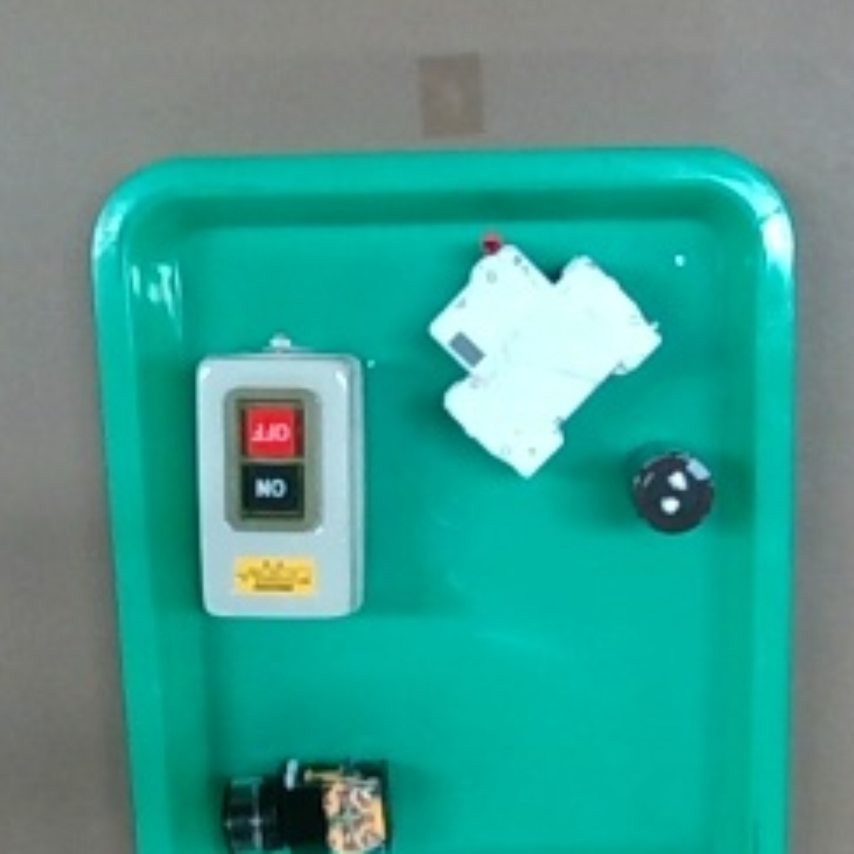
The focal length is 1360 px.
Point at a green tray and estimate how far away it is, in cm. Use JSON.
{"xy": [565, 673], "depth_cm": 56.5}
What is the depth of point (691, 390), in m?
0.540
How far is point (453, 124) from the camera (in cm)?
52.2
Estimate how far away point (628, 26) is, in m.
0.515
